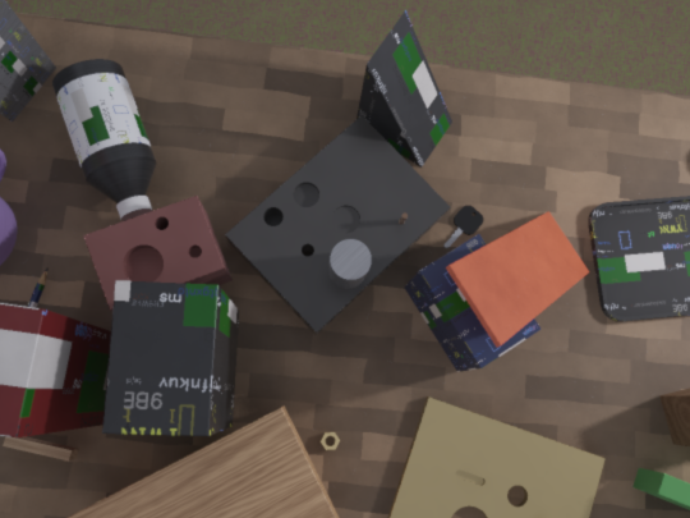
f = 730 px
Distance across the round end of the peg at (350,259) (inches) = 1.5
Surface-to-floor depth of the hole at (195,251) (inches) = 0.4
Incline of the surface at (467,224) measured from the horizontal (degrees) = 1
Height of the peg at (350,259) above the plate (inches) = 2.2
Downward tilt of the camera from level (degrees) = 79
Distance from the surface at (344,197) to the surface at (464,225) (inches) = 5.2
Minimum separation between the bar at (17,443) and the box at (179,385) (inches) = 2.8
